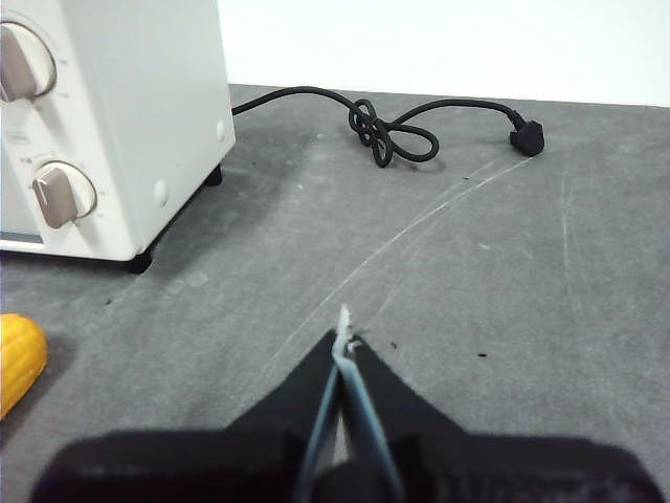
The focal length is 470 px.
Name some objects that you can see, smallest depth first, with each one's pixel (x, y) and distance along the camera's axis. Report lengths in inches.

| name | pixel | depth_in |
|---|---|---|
| yellow corn cob | [23, 345] | 9.8 |
| white toaster oven | [114, 113] | 10.4 |

